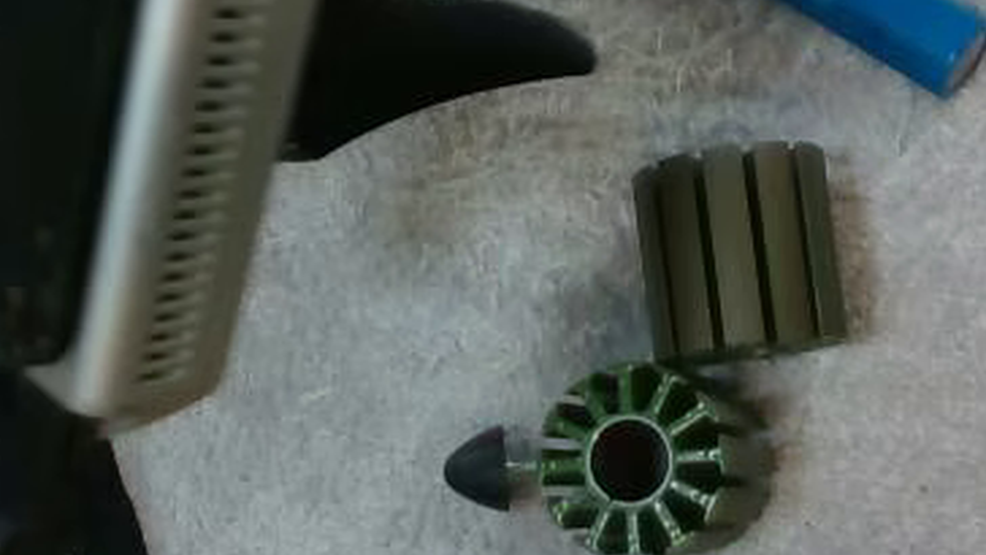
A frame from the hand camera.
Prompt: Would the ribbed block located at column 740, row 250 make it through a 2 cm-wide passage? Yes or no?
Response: no

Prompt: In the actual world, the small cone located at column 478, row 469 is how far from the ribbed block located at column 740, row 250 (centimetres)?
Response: 8.3 cm

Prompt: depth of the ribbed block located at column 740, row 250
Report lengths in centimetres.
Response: 32.5 cm

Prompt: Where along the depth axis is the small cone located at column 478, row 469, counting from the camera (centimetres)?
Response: 37.1 cm

